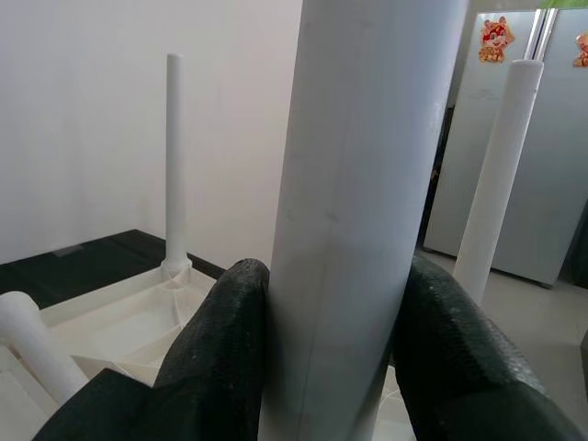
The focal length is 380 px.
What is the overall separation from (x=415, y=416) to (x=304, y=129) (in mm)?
59

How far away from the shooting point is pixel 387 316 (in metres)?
0.075

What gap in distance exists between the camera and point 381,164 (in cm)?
6.6

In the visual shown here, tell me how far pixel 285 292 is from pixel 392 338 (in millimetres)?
26

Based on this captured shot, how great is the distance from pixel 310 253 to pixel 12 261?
2.439 feet

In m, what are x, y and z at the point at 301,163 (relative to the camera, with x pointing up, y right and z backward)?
(0.010, 0.001, -0.069)

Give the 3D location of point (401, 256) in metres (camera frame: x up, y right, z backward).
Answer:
(-0.007, 0.021, -0.072)

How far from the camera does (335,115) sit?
0.065 m

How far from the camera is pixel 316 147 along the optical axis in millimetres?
68

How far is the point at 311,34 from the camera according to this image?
0.066 metres

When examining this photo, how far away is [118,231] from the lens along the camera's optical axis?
0.767 meters

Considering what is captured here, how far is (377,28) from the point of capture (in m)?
0.061

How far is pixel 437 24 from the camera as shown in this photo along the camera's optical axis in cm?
6.2

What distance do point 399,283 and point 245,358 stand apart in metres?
0.033

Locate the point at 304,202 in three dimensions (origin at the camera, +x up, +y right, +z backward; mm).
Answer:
(3, 2, -70)

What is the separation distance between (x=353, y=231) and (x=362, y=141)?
0.053ft

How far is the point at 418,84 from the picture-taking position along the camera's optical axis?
2.51 inches
